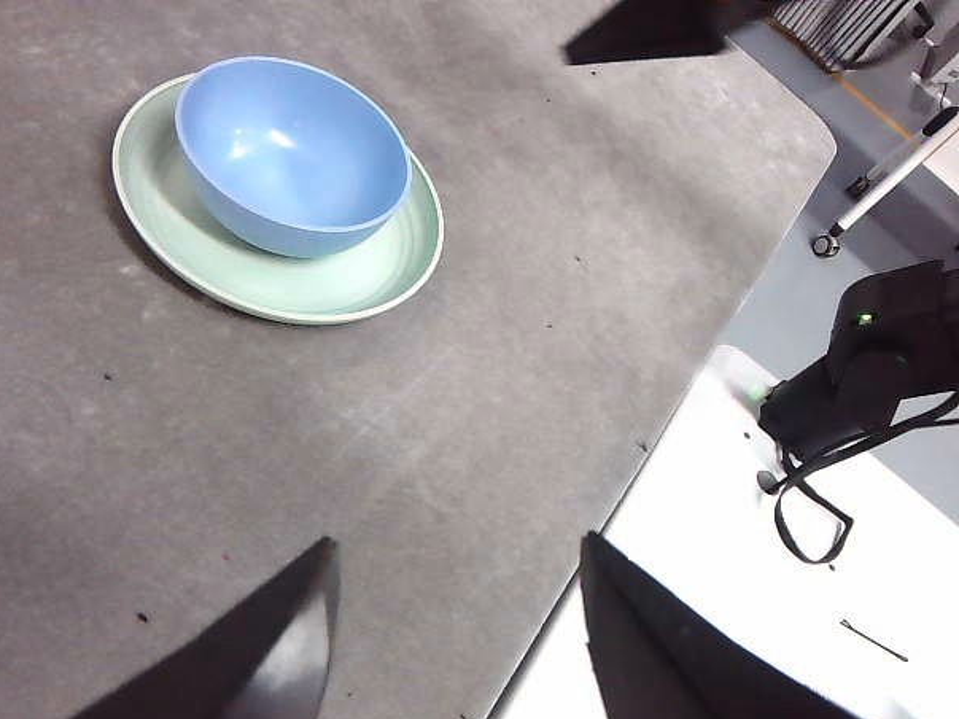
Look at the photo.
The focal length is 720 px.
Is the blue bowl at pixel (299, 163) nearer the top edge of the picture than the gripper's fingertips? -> Yes.
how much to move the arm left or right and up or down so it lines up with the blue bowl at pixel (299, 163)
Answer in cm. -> Left by 10.9 cm, then up by 3.9 cm.
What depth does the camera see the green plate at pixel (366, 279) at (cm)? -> 46.1 cm.
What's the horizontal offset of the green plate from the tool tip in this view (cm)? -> Left by 6.2 cm.
